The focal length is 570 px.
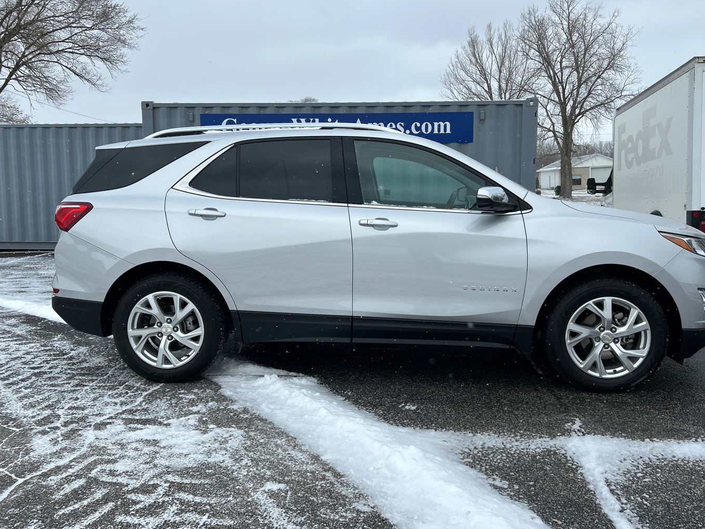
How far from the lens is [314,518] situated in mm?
2302

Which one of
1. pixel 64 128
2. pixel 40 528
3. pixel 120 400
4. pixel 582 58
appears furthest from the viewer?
pixel 582 58

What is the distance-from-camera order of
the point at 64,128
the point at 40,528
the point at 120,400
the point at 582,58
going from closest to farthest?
the point at 40,528, the point at 120,400, the point at 64,128, the point at 582,58

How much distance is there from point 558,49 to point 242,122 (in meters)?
34.9

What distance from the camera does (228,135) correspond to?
161 inches

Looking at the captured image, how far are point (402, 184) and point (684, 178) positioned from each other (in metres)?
6.47

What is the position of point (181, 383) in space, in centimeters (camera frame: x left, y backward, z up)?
(116, -393, -81)

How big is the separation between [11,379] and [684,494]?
4156mm

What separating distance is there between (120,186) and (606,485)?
351cm

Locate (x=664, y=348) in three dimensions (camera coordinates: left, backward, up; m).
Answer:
(-1.98, -3.56, -0.53)

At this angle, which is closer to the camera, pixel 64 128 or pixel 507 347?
pixel 507 347

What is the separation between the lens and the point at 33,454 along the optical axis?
2876 mm

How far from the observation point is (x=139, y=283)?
12.7 ft

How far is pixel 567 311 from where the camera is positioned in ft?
11.7

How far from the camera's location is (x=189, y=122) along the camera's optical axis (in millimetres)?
10350

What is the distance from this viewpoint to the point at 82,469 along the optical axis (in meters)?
2.71

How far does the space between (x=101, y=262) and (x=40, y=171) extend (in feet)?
34.6

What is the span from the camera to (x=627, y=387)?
3.60 meters

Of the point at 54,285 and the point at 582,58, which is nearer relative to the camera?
the point at 54,285

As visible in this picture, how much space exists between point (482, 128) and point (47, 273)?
7713mm

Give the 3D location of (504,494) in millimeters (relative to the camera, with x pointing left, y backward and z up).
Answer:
(-660, -2457, -993)

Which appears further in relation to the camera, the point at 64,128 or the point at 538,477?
the point at 64,128

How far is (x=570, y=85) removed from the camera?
127 ft
